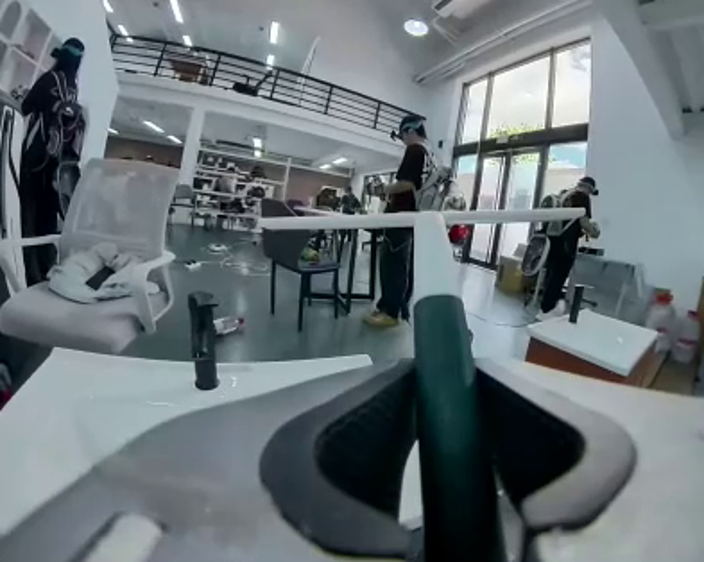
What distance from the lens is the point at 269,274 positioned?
2967mm

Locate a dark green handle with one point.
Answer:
(446, 437)

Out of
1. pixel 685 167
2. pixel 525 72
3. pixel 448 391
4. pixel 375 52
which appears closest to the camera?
pixel 448 391

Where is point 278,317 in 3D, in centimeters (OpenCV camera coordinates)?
(-51.1, 25.9, 197.3)

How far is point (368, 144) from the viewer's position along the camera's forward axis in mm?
5753

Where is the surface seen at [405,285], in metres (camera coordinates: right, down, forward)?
(0.388, 0.040, 1.985)

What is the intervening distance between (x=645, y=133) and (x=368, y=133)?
5396 mm

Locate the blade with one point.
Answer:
(429, 221)

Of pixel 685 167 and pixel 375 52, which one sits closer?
pixel 685 167

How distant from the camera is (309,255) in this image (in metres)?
1.938

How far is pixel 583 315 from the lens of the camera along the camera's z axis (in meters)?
1.001

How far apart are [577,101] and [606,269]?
2.850 metres

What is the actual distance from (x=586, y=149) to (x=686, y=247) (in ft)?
6.692

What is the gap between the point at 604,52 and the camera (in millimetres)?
1752

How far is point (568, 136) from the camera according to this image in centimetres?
277.2

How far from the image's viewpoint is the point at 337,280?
6.504 ft

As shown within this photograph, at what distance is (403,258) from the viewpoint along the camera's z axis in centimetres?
189.2

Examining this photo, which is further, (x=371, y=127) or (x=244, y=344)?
(x=371, y=127)

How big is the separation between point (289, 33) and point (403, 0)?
2.963 m
